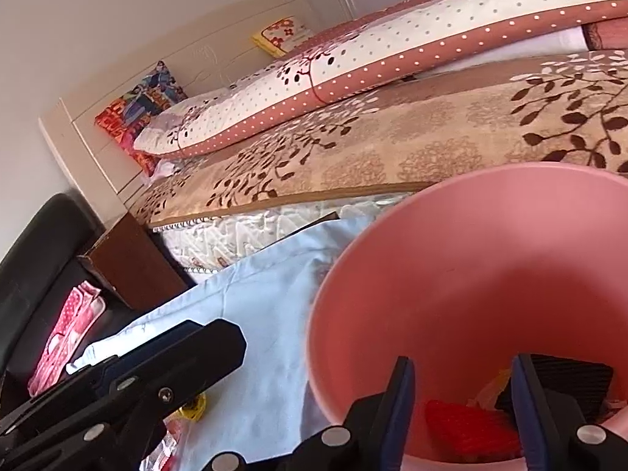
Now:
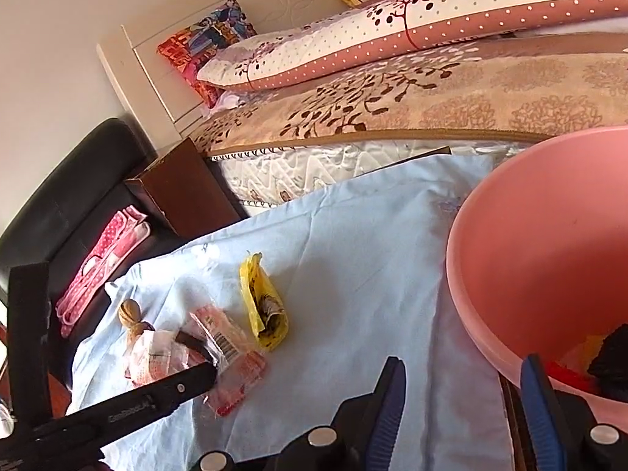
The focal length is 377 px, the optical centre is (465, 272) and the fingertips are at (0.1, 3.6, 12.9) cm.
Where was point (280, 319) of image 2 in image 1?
[199, 394]
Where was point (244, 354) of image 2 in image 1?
[176, 423]
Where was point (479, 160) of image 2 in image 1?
[362, 221]
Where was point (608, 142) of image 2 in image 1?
[470, 187]
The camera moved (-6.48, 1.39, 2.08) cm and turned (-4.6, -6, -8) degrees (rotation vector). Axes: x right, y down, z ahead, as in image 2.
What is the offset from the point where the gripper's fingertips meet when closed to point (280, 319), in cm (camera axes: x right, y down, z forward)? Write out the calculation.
In image 1: (199, 394)
Lens distortion: too large to triangulate
Estimated depth ≈ 23.3 cm
Right of the camera ≈ -12.6 cm
Down from the camera ≈ 3.2 cm
From the fingertips = (right, down, depth) - fingertips = (-12.6, 3.2, 23.3) - (0.1, 3.6, 12.9) = (-12.7, -0.4, 10.4) cm
Between the fingers? no
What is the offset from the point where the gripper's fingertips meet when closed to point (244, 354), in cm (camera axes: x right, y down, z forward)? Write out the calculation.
In image 1: (176, 423)
Lens distortion: too large to triangulate
Estimated depth ≈ 21.5 cm
Right of the camera ≈ -14.7 cm
Down from the camera ≈ 5.5 cm
From the fingertips = (right, down, depth) - fingertips = (-14.7, 5.5, 21.5) - (0.1, 3.6, 12.9) = (-14.8, 1.9, 8.6) cm
Between the fingers? no
